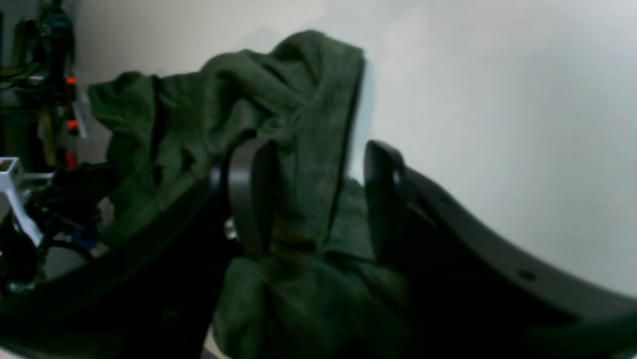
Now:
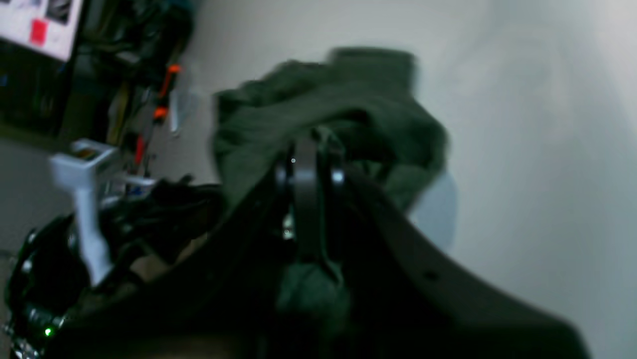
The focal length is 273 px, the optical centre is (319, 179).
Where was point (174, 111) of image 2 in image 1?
[80, 120]
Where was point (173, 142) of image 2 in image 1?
[89, 147]
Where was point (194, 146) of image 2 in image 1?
[102, 146]
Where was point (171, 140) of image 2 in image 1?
[87, 146]
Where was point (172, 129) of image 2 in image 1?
[83, 137]
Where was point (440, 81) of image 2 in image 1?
[184, 62]
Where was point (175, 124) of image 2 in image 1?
[84, 131]
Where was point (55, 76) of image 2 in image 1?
out of view
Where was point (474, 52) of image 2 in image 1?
[189, 41]
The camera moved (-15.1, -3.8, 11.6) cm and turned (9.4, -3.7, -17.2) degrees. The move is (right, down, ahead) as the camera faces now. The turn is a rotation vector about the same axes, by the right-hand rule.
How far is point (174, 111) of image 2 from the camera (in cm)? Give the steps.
Match in image 1: (80, 120)
Lens distortion: small
With the camera's turn undone = (80, 120) rotated by (-9.4, 3.7, 17.2) degrees = (137, 108)
Shift in x = 137 − 174 = -37 px
Pixels from centre = 137 − 319 = -182 px
Depth = (focal length × move right − pixels from centre × move ahead) / shift = (273 × (-15.1) − (-182) × 11.6) / (-37) = (-4122.3 − (-2111.2)) / (-37) = -2011.1 / (-37) = 54.4 cm
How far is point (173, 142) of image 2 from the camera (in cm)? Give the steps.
Match in image 1: (89, 147)
Lens distortion: small
With the camera's turn undone = (89, 147) rotated by (-9.4, 3.7, 17.2) degrees = (134, 132)
Shift in x = 134 − 173 = -39 px
Pixels from centre = 134 − 319 = -185 px
Depth = (focal length × move right − pixels from centre × move ahead) / shift = (273 × (-15.1) − (-185) × 11.6) / (-39) = (-4122.3 − (-2146)) / (-39) = -1976.3 / (-39) = 50.7 cm
